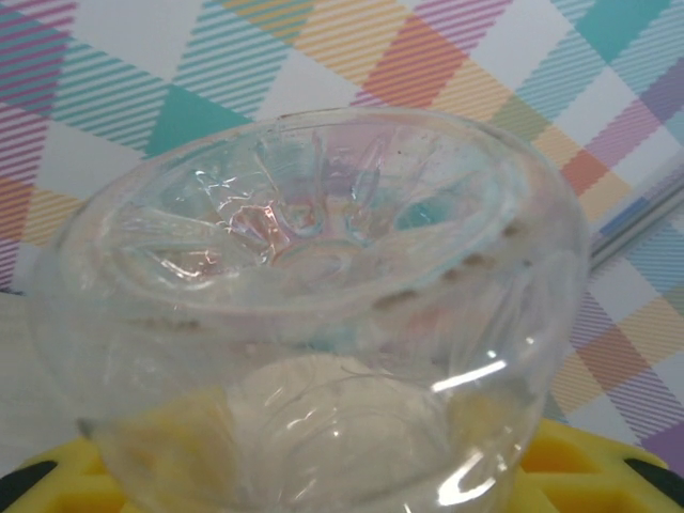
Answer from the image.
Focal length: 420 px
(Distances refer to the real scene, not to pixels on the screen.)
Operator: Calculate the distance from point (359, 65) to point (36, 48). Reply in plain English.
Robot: From point (359, 65) to point (36, 48) it is 11.7 inches.
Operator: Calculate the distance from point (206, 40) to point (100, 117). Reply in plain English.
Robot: From point (206, 40) to point (100, 117) it is 5.2 inches.
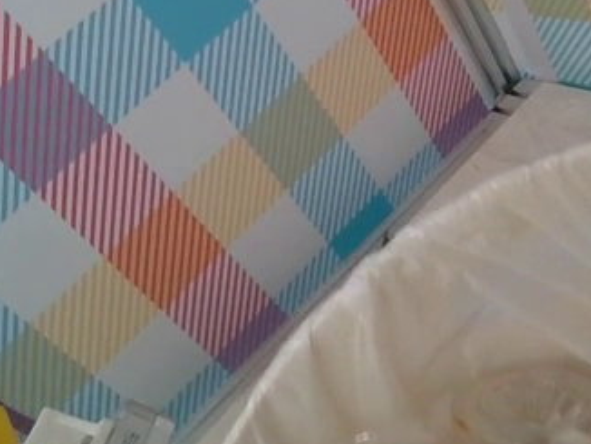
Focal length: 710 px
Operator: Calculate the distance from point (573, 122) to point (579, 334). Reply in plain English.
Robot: From point (573, 122) to point (579, 334) it is 19.0 inches.
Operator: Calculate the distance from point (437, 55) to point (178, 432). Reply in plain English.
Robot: From point (437, 55) to point (178, 432) it is 19.8 inches.
